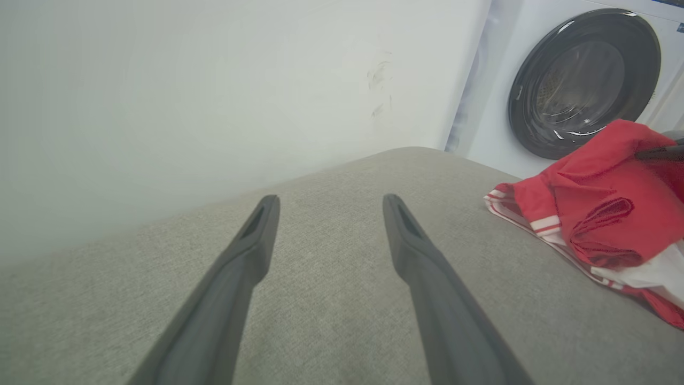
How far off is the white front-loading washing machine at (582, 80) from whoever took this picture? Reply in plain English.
The camera depth at the white front-loading washing machine at (582, 80) is 81.9 cm.

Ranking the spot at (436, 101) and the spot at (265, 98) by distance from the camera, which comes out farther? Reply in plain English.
Comparing the spot at (265, 98) and the spot at (436, 101), the more distant object is the spot at (436, 101).

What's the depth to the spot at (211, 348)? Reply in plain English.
The camera depth at the spot at (211, 348) is 5.4 cm.

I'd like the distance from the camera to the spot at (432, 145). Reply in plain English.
The camera is separated from the spot at (432, 145) by 97.6 cm.

